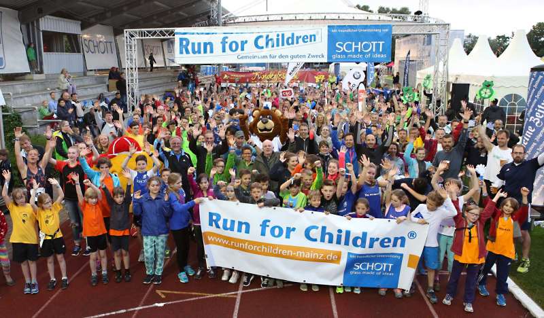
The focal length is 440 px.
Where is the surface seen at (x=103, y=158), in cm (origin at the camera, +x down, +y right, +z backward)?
(-1, -261, -678)

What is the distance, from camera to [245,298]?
19.6 ft

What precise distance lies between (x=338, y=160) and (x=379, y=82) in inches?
1057

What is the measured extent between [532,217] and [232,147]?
5418 mm

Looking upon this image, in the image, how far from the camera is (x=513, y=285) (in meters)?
6.16

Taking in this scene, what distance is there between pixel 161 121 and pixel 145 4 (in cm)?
1958

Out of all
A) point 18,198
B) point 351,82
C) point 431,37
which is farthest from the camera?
point 431,37

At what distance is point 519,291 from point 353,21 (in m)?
44.1

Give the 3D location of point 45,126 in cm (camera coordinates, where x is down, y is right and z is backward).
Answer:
(-109, -765, -1488)

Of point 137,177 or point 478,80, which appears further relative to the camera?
point 478,80

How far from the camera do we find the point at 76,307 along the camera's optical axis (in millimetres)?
5789

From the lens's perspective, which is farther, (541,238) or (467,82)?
(467,82)

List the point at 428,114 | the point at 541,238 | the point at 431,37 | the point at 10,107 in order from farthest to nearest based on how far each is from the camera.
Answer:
the point at 431,37 → the point at 10,107 → the point at 428,114 → the point at 541,238

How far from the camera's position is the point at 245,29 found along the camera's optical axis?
16.0 m

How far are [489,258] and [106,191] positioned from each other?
5.38 metres

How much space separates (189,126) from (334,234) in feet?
18.6

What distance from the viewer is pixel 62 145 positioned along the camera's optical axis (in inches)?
332

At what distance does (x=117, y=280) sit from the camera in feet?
21.0

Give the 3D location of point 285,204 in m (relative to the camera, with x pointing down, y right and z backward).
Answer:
(0.67, 0.19, -6.42)

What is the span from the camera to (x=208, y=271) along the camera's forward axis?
21.7 ft

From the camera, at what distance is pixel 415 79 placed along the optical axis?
3142 centimetres

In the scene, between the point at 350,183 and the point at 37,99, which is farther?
the point at 37,99

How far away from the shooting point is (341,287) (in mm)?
6109
